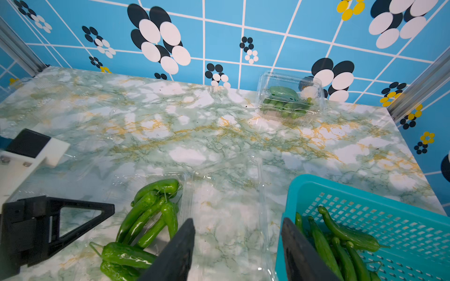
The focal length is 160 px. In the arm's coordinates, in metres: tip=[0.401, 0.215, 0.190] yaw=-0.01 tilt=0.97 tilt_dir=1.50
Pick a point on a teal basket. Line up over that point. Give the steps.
Teal basket: at (375, 205)
Where the gripper would land: (222, 229)
Gap right in the image ≈ 0.185 m
Gap up in the image ≈ 0.027 m
Image right, in the arm's axes = (cos(yaw), sin(yaw)) = (cos(-0.01), sin(-0.01)) = (1.000, -0.010)
Image up, in the arm's axes = (-sin(yaw), cos(yaw)) = (0.010, 1.000)
Move = gap right × image right + gap up × image up = 0.185 × (1.000, -0.010) + 0.027 × (0.010, 1.000) = (0.185, 0.025) m
Goal = tip + move = (0.401, 0.215) + (0.185, 0.025) = (0.586, 0.240) m
Length of the move = √(0.185² + 0.025²) = 0.187 m
Lined up before moving (within 0.02 m)? 0.187 ≥ 0.02, so no
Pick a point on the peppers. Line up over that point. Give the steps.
Peppers: at (145, 214)
Where the gripper would land: (222, 229)
Gap right in the image ≈ -0.120 m
Gap up in the image ≈ 0.017 m
Image right, in the arm's axes = (cos(yaw), sin(yaw)) = (cos(-0.01), sin(-0.01)) = (1.000, -0.010)
Image up, in the arm's axes = (-sin(yaw), cos(yaw)) = (0.010, 1.000)
Move = gap right × image right + gap up × image up = -0.120 × (1.000, -0.010) + 0.017 × (0.010, 1.000) = (-0.120, 0.018) m
Goal = tip + move = (0.401, 0.215) + (-0.120, 0.018) = (0.281, 0.233) m
Length of the move = √((-0.120)² + 0.018²) = 0.121 m
Lined up before moving (within 0.02 m)? 0.121 ≥ 0.02, so no
